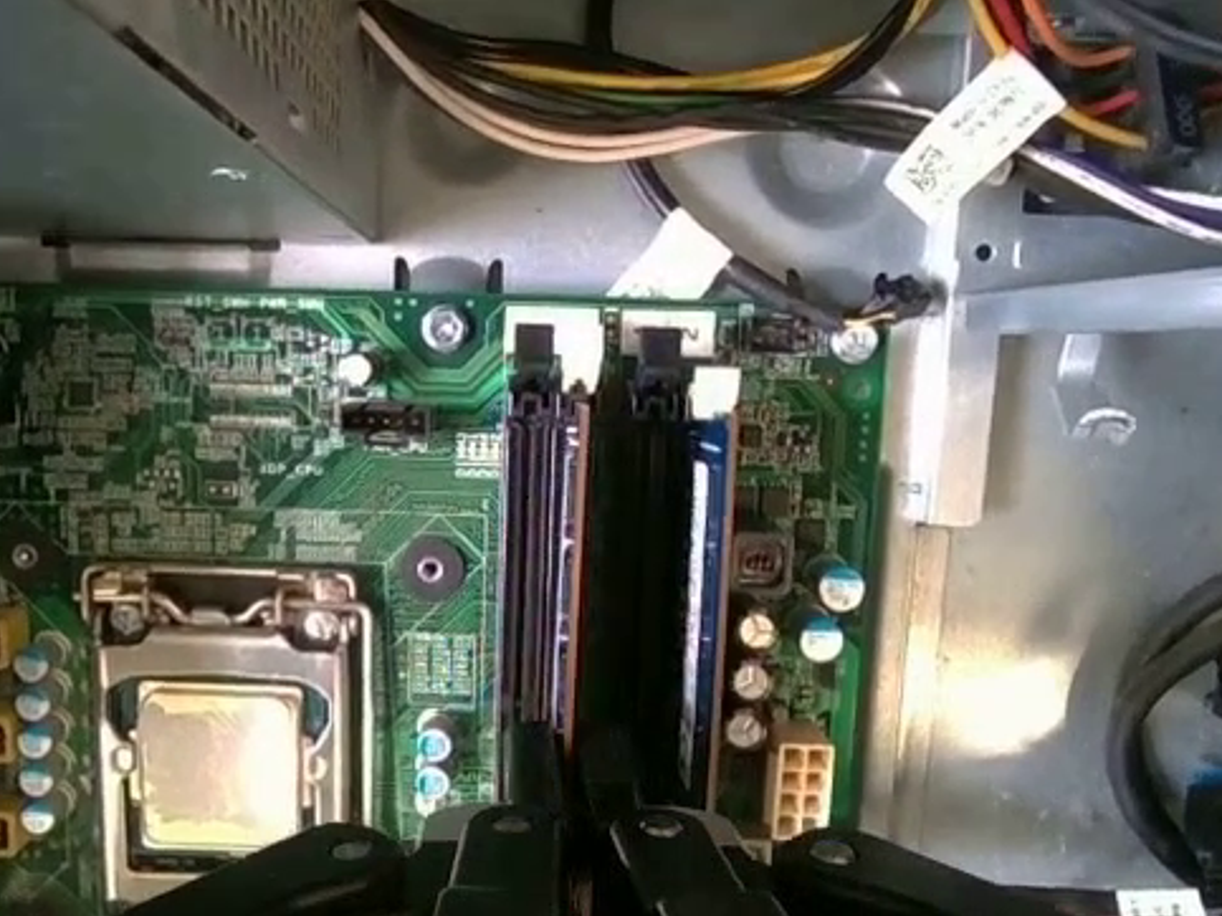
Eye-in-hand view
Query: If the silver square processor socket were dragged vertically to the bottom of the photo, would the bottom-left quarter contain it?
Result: Yes
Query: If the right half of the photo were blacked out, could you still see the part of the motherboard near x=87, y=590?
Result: Yes
